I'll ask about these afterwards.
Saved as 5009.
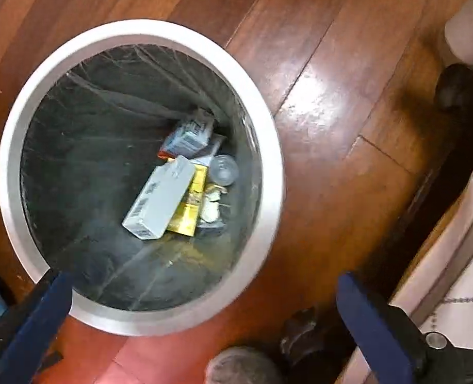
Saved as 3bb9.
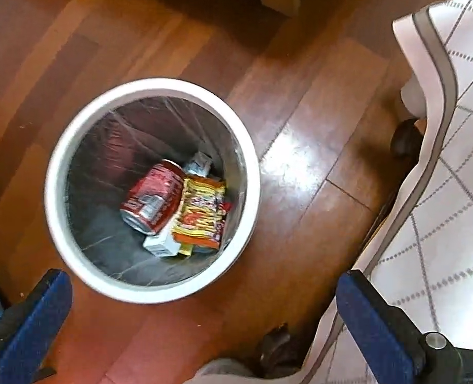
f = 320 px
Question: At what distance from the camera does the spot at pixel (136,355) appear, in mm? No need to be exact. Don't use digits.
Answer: five hundred fifty millimetres

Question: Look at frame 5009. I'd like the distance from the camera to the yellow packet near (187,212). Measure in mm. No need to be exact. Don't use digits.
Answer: four hundred twenty-five millimetres

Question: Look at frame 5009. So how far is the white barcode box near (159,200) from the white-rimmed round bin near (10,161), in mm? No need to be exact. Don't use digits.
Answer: one hundred seventy-eight millimetres

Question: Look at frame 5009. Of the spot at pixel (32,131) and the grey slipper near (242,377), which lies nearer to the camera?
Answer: the spot at pixel (32,131)

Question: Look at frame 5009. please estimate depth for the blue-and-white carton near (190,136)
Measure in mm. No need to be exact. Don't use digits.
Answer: three hundred seventy-five millimetres

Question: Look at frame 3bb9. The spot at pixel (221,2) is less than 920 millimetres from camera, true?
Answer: yes

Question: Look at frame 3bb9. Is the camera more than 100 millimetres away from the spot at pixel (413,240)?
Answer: yes

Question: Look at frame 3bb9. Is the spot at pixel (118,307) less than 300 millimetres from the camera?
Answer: no

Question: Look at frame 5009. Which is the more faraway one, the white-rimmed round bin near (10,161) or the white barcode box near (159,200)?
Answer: the white barcode box

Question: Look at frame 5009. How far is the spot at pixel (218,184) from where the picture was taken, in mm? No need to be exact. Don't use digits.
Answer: four hundred thirty-five millimetres

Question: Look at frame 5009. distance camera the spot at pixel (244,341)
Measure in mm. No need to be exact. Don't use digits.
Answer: four hundred eighty-four millimetres

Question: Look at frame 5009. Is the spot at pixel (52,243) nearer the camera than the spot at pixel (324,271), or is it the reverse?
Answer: the spot at pixel (52,243)

